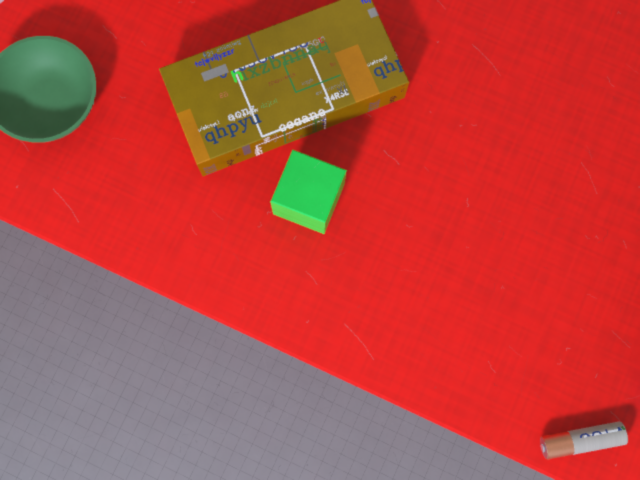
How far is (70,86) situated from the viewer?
70.1cm

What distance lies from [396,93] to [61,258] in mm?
789

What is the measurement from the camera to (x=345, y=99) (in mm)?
665

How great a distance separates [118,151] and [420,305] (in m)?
0.289

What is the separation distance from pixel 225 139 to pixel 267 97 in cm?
4.9

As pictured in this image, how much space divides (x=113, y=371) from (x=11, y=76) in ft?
2.182

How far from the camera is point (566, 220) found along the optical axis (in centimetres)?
68.6

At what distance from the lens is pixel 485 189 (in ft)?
2.265

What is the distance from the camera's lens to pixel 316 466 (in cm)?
123.5

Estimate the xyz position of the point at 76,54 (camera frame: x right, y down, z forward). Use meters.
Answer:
(-0.207, -0.157, 0.686)

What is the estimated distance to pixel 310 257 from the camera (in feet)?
2.224

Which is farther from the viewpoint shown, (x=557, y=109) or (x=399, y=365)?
(x=557, y=109)

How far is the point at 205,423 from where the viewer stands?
1246mm

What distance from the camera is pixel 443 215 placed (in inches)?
27.00

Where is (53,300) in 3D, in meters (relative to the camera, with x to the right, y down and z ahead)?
(-0.422, 0.096, 1.280)

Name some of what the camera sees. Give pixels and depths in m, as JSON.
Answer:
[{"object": "block", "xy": [308, 191], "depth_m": 0.641}, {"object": "battery", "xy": [583, 440], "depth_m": 0.633}]
